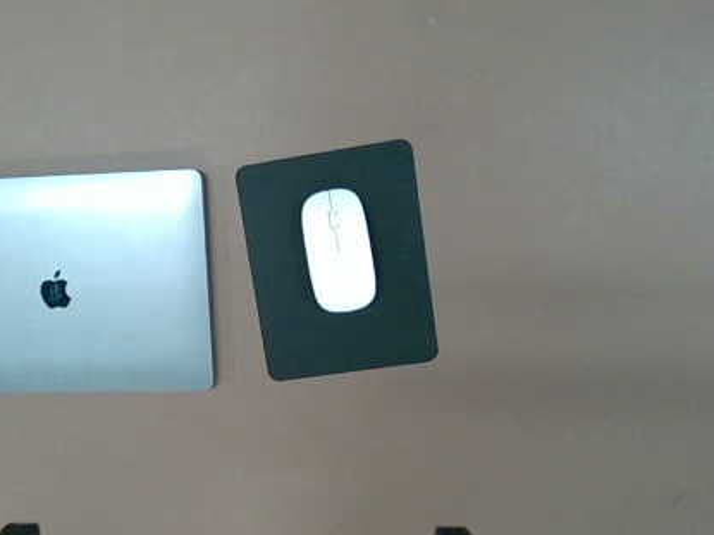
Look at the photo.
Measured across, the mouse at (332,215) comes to 6.0 cm.
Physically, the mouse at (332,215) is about 11.3 cm in length.
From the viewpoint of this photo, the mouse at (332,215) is 60.5 cm away.
